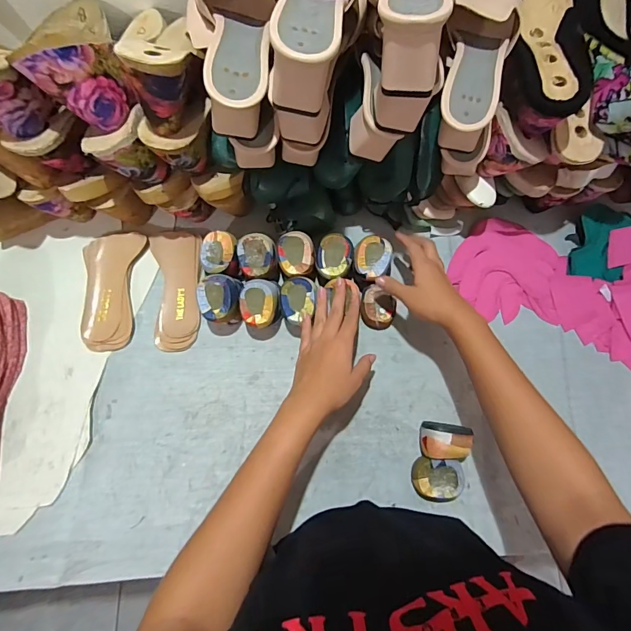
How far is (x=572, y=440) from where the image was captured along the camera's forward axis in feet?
1.183

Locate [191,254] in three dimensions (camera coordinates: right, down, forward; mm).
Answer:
(-174, -89, 589)

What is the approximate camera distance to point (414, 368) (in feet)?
1.846

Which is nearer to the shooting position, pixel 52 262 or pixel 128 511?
pixel 128 511

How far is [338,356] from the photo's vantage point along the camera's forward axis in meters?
0.454

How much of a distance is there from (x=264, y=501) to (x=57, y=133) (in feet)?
1.434

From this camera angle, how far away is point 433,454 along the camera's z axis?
1.620ft

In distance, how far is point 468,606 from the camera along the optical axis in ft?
0.699

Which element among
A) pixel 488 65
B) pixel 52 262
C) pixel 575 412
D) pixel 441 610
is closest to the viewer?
pixel 441 610

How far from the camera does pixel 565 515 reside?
0.330m

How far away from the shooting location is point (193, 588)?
337mm

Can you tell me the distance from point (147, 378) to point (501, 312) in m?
0.499

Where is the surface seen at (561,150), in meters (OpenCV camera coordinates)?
(0.283, -0.189, 0.432)

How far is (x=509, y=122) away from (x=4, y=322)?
67.8 cm

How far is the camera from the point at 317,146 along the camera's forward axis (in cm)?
42.5

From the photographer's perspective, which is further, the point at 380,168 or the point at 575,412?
the point at 575,412

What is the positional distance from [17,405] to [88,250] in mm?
218

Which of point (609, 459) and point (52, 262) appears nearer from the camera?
point (609, 459)

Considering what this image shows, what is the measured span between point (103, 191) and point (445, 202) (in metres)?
0.454

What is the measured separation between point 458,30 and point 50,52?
0.409 m

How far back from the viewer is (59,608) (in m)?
1.198

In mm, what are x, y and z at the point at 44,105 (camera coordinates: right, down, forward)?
(-287, -225, 438)

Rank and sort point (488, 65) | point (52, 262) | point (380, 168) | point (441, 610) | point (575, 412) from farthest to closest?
point (52, 262) → point (575, 412) → point (380, 168) → point (488, 65) → point (441, 610)
